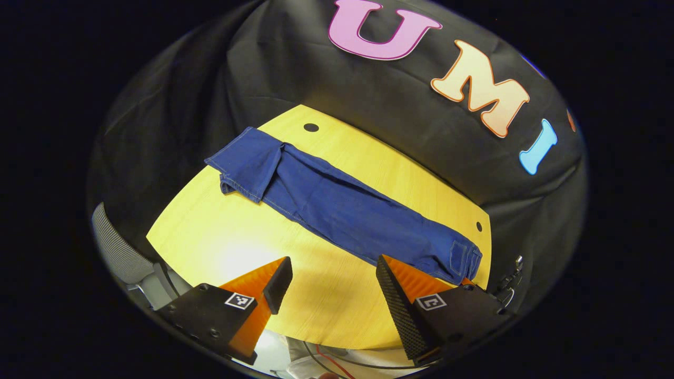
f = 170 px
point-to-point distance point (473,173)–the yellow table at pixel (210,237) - 88.1 centimetres
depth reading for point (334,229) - 35.9 centimetres
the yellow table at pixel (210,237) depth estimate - 26.7 centimetres
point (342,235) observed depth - 35.7 centimetres
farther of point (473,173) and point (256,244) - point (473,173)
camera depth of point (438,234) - 43.1 centimetres
